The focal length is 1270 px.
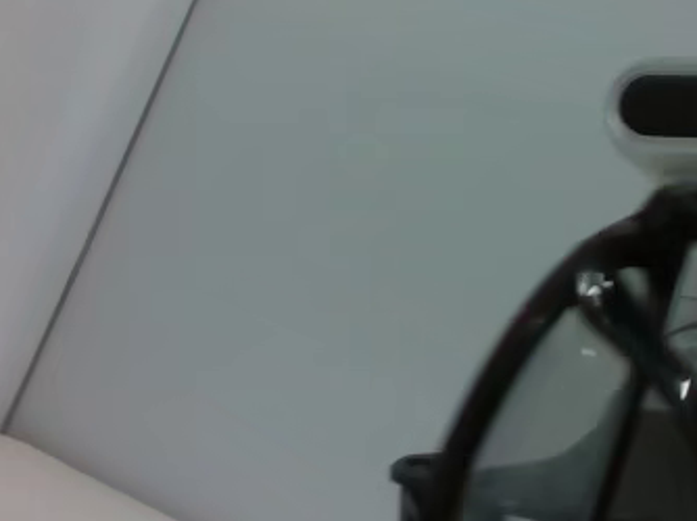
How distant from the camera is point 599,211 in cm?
72.4

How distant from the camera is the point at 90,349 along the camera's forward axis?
80.9 centimetres

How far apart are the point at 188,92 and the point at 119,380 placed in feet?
0.602

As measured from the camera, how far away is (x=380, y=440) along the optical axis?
762 mm

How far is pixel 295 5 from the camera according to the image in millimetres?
780

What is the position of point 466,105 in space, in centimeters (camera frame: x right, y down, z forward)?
(7.0, -9.2, 74.8)

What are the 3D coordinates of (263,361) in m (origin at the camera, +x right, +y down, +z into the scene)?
(-0.051, 0.062, 0.781)

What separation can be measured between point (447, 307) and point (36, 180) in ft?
0.800

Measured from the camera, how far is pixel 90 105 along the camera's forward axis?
0.744 meters

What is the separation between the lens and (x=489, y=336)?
0.746 meters

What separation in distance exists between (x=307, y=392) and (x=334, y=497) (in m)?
0.064

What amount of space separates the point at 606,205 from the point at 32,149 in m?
0.320

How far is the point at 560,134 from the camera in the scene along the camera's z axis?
2.399 ft

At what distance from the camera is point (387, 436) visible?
761mm
